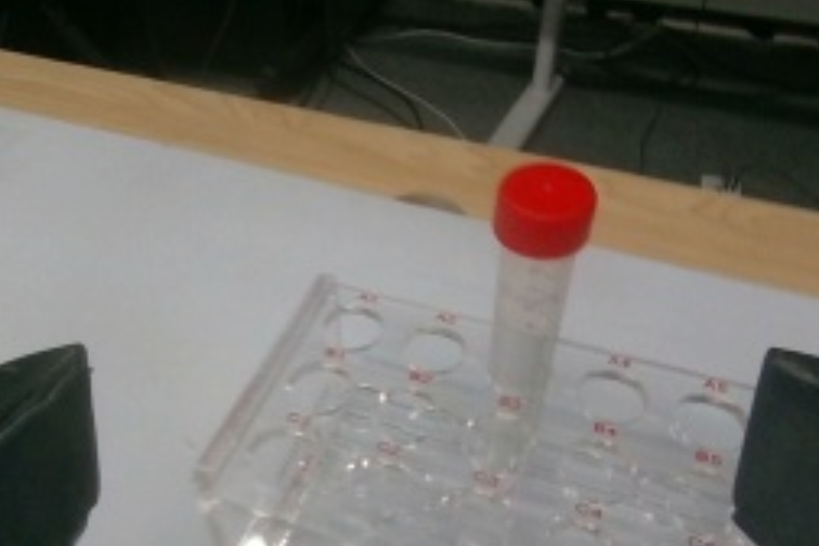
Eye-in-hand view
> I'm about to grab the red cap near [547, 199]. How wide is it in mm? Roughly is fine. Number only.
19
